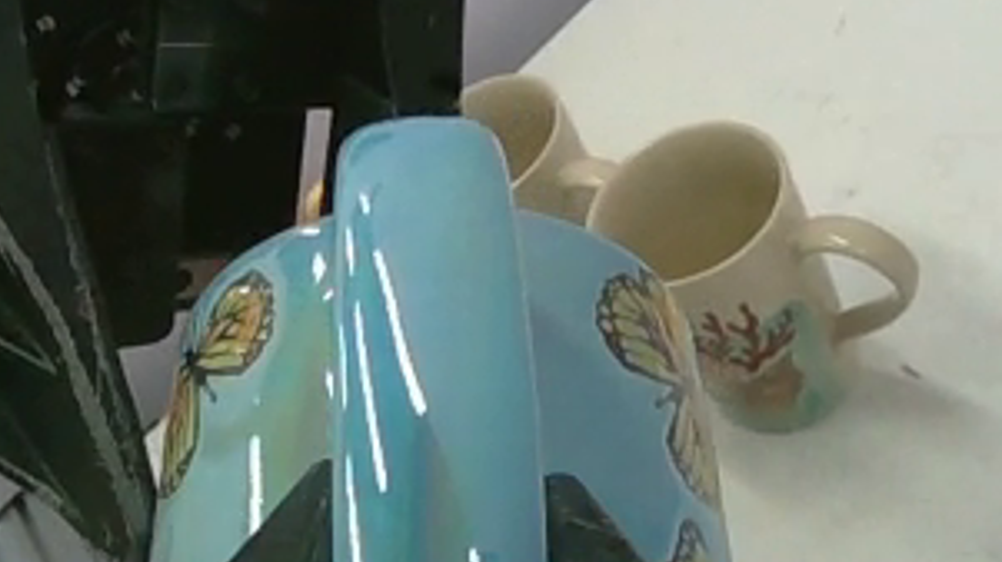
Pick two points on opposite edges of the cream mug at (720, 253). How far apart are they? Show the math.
Actual span: about 13.3 cm
Opposite edges: (609, 164), (837, 347)
Apparent span = sqrt((837 - 609)^2 + (347 - 164)^2) = 292 px
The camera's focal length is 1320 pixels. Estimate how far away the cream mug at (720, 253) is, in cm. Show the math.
Distance = focal length * actual span / apparent span = 1320 * 13.3 / 292 = 60.1 cm
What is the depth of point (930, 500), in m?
0.58
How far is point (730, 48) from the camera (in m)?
0.82
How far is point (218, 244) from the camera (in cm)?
28.6
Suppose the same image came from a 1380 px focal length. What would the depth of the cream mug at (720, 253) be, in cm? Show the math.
Distance = focal length * actual span / apparent span = 1380 * 13.3 / 292 = 62.9 cm
